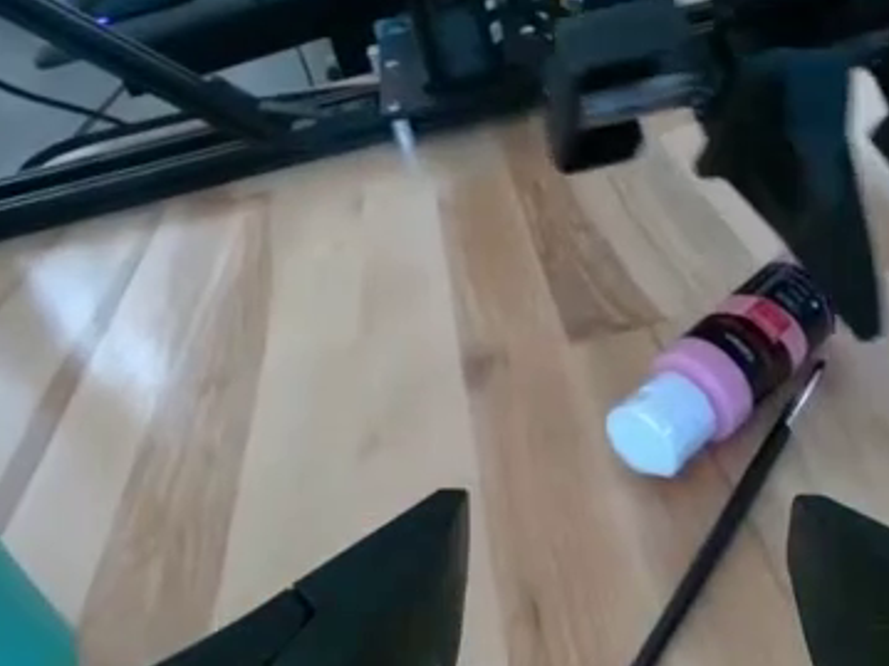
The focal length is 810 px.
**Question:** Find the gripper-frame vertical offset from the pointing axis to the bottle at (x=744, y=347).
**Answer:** down 2.0 cm

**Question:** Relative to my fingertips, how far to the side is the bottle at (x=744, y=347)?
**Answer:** right 4.8 cm

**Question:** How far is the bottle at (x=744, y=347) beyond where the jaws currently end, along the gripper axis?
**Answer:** 14.4 cm

